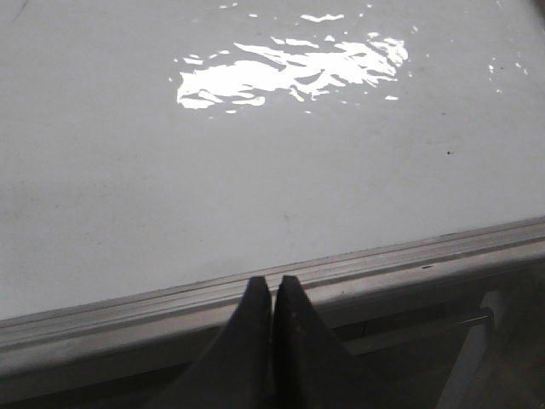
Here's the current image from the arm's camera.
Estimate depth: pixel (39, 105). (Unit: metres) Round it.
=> approx. 0.17 m
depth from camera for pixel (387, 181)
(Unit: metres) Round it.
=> approx. 0.19 m
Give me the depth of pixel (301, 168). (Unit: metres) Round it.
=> approx. 0.18 m
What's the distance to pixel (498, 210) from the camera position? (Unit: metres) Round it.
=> approx. 0.20 m
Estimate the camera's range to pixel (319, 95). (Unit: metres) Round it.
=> approx. 0.19 m
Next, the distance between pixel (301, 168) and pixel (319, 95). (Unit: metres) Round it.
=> approx. 0.04 m
